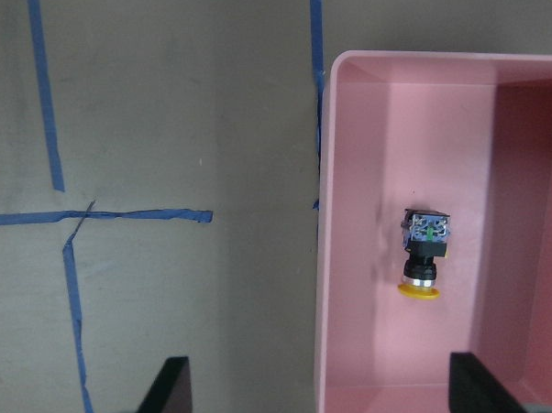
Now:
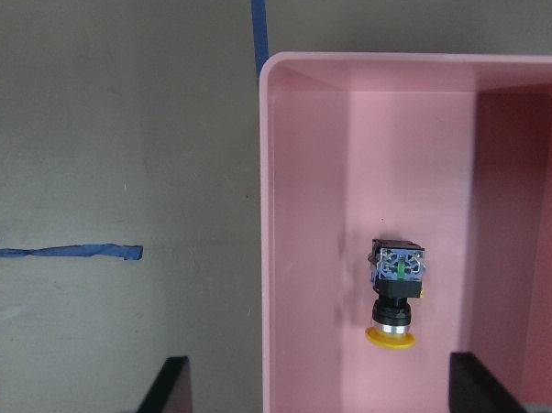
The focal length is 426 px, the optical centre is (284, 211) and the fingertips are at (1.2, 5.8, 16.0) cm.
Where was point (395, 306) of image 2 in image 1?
[423, 264]
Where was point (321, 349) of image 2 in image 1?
[358, 302]
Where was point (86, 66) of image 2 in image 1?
[173, 59]
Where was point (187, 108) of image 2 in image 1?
[254, 95]
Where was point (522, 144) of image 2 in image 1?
[533, 130]
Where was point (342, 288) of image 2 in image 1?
[378, 251]
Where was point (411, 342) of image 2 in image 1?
[436, 295]
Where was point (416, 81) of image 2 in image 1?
[448, 75]
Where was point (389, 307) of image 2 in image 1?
[418, 264]
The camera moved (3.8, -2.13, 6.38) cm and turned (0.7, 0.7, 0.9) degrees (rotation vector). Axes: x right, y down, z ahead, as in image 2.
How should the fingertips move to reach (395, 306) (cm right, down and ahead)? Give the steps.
In image 1: (423, 264)
Lens distortion: small
Corrected for the turn = (423, 264) rotated by (-0.7, -0.7, -0.9) degrees = (418, 267)
Disparity in y = 267 - 306 = -39 px
Pixels from centre = 267 - 211 = 56 px
Depth = (focal length * move down - pixels from centre * move ahead) / disparity = (426 * (-2.13) - 56 * 6.38) / (-39) = (-907.38 - 357.28) / (-39) = -1264.66 / (-39) = 32.4 cm
Right of the camera = (x - centre x) * depth / focal length = (395 - 284) * 32.4 / 426 = 8.4 cm
Down from the camera = (y - centre y) * depth / focal length = (306 - 211) * 32.4 / 426 = 7.2 cm
Offset = (right, down, depth) - fingertips = (8.4, 7.2, 32.4) - (1.2, 5.8, 16.0) = (7.2, 1.4, 16.4) cm
Would closing now pinch that exact spot? no
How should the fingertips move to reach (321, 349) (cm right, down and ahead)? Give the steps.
In image 1: (358, 302)
Lens distortion: small
Corrected for the turn = (358, 302) rotated by (-0.7, -0.7, -0.9) degrees = (354, 306)
Disparity in y = 306 - 349 = -43 px
Pixels from centre = 306 - 211 = 95 px
Depth = (focal length * move down - pixels from centre * move ahead) / disparity = (426 * (-2.13) - 95 * 6.38) / (-43) = (-907.38 - 606.1) / (-43) = -1513.48 / (-43) = 35.2 cm
Right of the camera = (x - centre x) * depth / focal length = (321 - 284) * 35.2 / 426 = 3.1 cm
Down from the camera = (y - centre y) * depth / focal length = (349 - 211) * 35.2 / 426 = 11.4 cm
Offset = (right, down, depth) - fingertips = (3.1, 11.4, 35.2) - (1.2, 5.8, 16.0) = (1.9, 5.6, 19.2) cm
Would closing now pinch that exact spot? no
